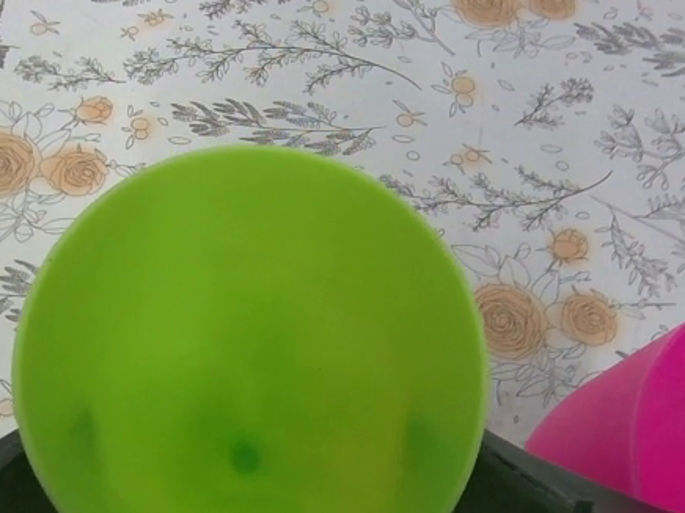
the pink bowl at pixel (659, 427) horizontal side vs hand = right
